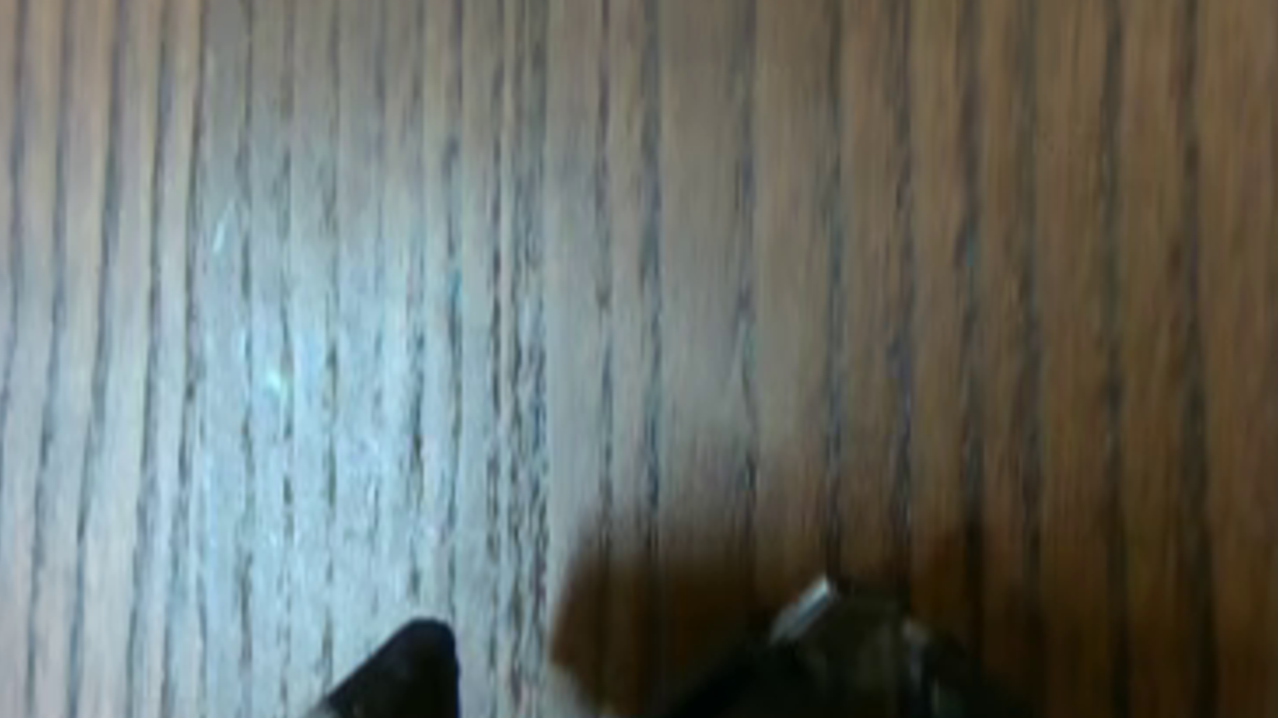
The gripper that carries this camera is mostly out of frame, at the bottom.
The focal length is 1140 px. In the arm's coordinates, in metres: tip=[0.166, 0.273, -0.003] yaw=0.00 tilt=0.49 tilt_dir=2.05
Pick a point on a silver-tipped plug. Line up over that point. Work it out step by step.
Silver-tipped plug: at (800, 604)
Going straight down, the gripper lands at: (701, 650)
Offset right in the picture ~ 0.009 m
Offset up in the picture ~ 0.005 m
Picture right, in the arm's axes = (cos(yaw), sin(yaw)) = (cos(0.00), sin(0.00)) = (1.000, 0.000)
Picture up, in the arm's axes = (-sin(yaw), cos(yaw)) = (0.000, 1.000)
Move = offset right * picture right + offset up * picture up = 0.009 * (1.000, 0.000) + 0.005 * (0.000, 1.000) = (0.009, 0.005) m
Target = tip + move = (0.166, 0.273) + (0.009, 0.005) = (0.175, 0.278) m
Distance to move = sqrt(0.009**2 + 0.005**2) = 0.010 m
Lined up before the move (within 0.02 m)? 0.010 < 0.02, so yes
